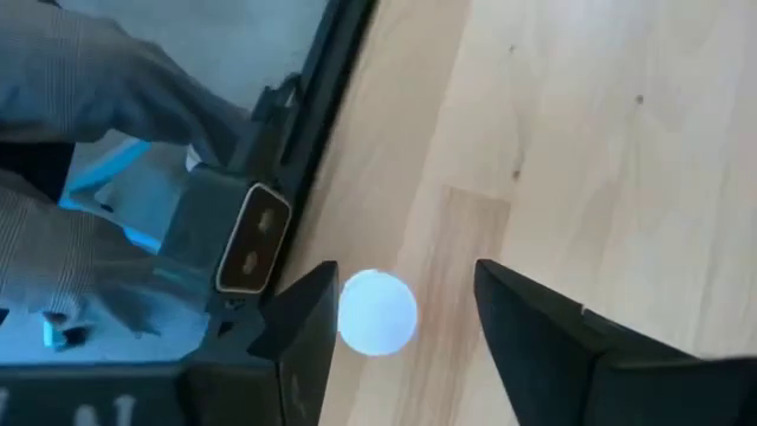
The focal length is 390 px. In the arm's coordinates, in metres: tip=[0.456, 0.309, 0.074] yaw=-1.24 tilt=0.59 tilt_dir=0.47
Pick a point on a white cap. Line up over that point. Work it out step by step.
White cap: pixel (376, 301)
Spot straight below the gripper: (416, 288)
Gap right in the image ≈ -0.013 m
Gap up in the image ≈ -0.006 m
Image right, in the arm's axes = (cos(yaw), sin(yaw)) = (cos(-1.24), sin(-1.24)) = (0.325, -0.946)
Image up, in the arm's axes = (-sin(yaw), cos(yaw)) = (0.946, 0.325)
Move = gap right * image right + gap up * image up = -0.013 * (0.325, -0.946) + (-0.006) * (0.946, 0.325) = (-0.010, 0.010) m
Goal = tip + move = (0.456, 0.309) + (-0.010, 0.010) = (0.446, 0.319) m
Distance to move = sqrt((-0.010)^2 + 0.010^2) = 0.014 m
Lined up before moving (within 0.02 m)? 0.014 < 0.02, so yes
